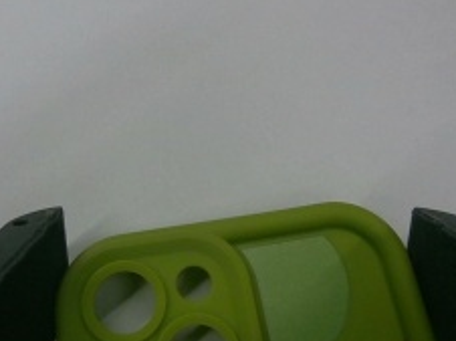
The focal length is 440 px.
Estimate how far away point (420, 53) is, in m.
0.133
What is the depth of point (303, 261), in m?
0.093
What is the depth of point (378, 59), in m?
0.132
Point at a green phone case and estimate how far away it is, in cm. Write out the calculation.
Pixel: (245, 333)
Edge pixels: (57, 323), (426, 323)
Span in pixels = 426 - 57 = 369 px
True span ≈ 6.9 cm
Distance from the camera = focal length · true span / span in pixels = 440 · 6.9 / 369 = 8.2 cm
